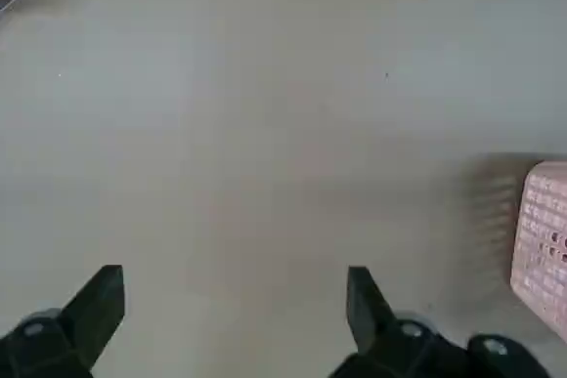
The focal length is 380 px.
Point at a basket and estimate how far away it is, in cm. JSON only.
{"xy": [545, 241], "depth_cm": 53.6}
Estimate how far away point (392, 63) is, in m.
0.582
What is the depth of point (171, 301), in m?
0.634
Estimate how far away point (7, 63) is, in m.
0.586
